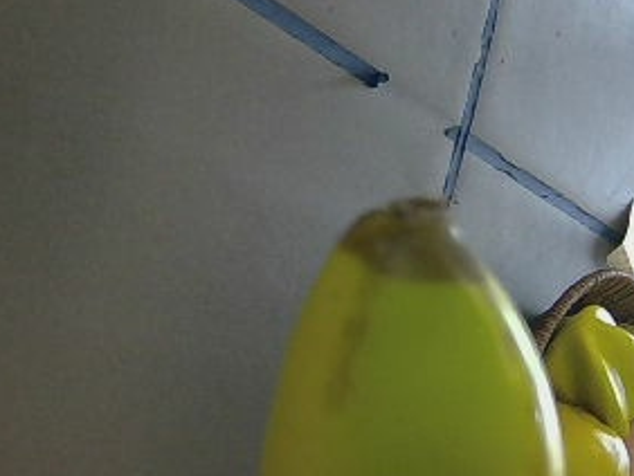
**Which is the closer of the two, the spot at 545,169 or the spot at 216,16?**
spot at 216,16

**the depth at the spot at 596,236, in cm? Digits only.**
76.4

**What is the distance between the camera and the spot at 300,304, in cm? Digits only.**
52.0

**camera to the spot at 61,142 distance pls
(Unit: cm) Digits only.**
40.1

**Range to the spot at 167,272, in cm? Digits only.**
45.1

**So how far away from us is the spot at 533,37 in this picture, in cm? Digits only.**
66.3

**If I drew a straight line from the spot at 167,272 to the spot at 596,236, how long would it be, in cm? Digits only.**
41.2

